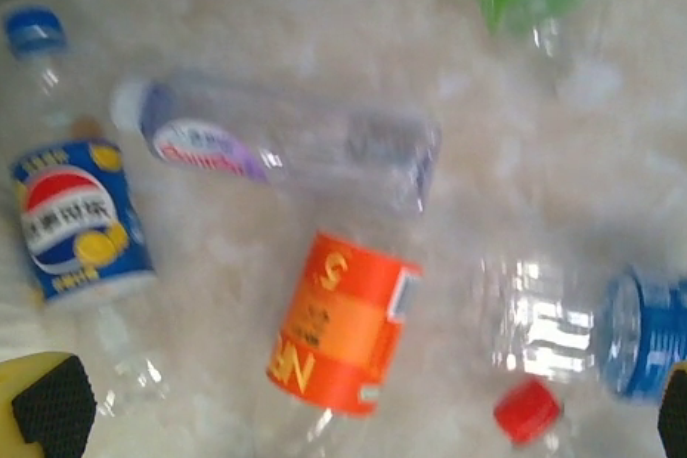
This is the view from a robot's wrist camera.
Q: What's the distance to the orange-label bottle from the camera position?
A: 0.27 m
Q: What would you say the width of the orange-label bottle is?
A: 0.05 m
